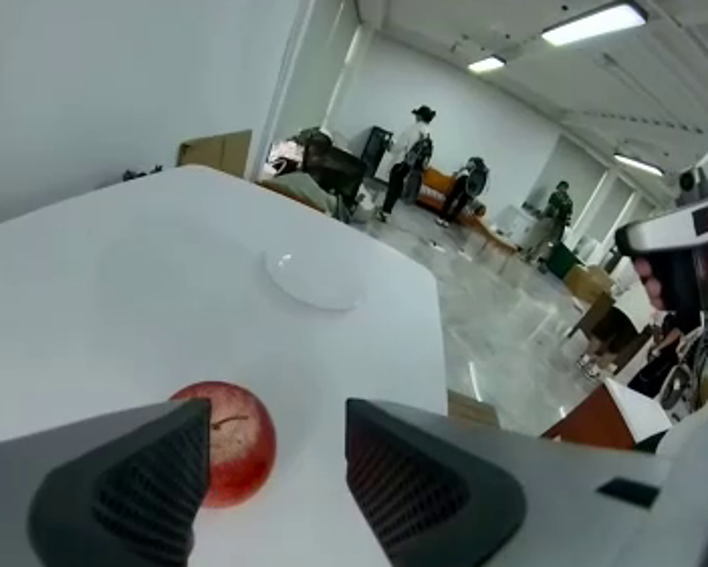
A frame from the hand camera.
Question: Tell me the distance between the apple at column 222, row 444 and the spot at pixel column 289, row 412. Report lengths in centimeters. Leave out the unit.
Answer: 10.9

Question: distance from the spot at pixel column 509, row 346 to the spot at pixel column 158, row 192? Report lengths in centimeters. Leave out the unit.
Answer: 318.9

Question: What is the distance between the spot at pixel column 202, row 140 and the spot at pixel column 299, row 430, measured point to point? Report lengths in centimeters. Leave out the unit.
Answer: 99.1

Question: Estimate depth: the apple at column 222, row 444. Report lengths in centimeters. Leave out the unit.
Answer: 15.2

